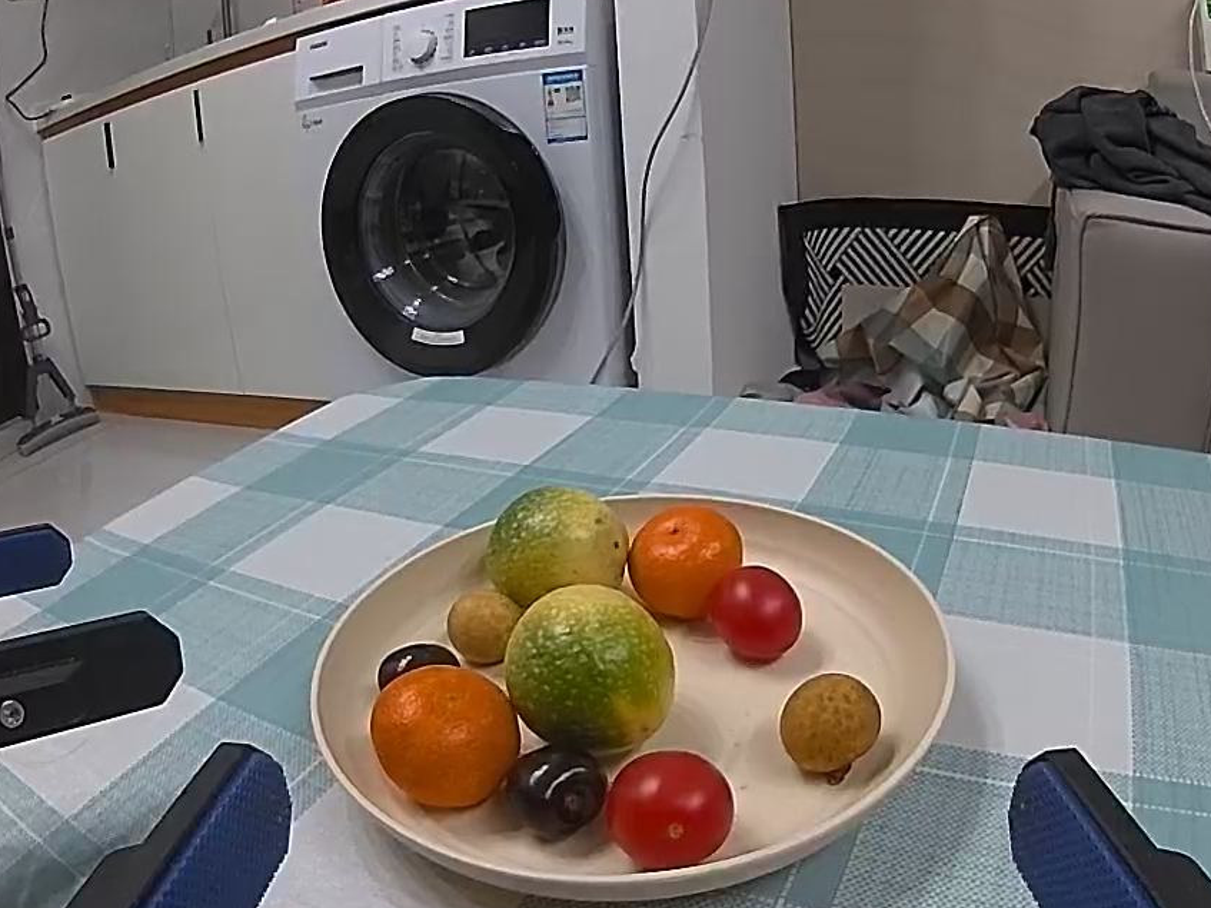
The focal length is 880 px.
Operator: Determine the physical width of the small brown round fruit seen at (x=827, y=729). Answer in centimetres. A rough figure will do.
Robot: 3 centimetres
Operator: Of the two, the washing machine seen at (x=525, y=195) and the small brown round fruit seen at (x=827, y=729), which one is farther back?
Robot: The washing machine
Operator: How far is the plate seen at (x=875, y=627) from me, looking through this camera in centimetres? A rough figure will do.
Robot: 29 centimetres
